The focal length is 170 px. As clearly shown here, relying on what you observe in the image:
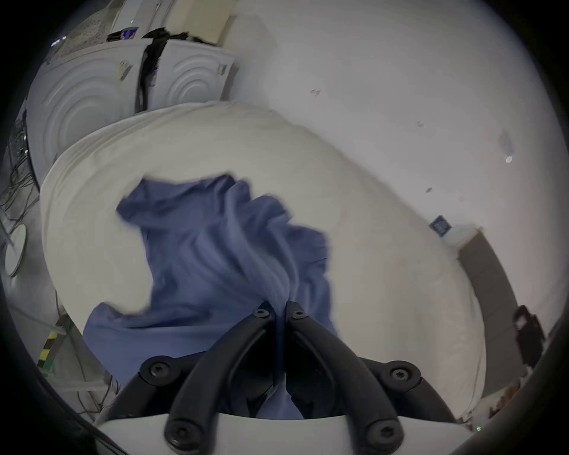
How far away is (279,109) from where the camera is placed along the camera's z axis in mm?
865

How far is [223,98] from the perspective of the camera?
2.751 ft

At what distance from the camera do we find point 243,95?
32.29 inches

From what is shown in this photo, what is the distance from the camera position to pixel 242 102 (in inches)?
33.52

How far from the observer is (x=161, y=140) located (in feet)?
1.307
